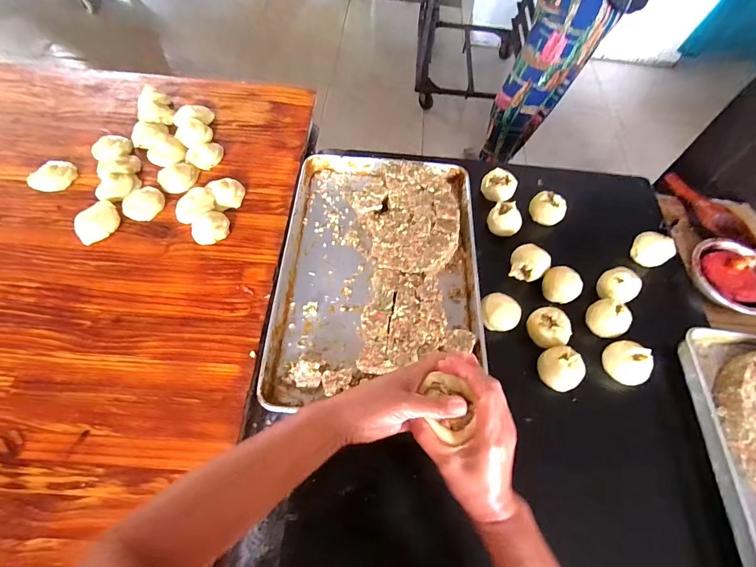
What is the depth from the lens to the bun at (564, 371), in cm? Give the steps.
Edges: (536, 369), (586, 369)
True span parallel to the image plane ≈ 9.2 cm
Span in the image = 586 - 536 = 50 px
Focal length ≈ 350 px
Depth = focal length * true span / span in the image = 350 * 9.2 / 50 = 64.4 cm
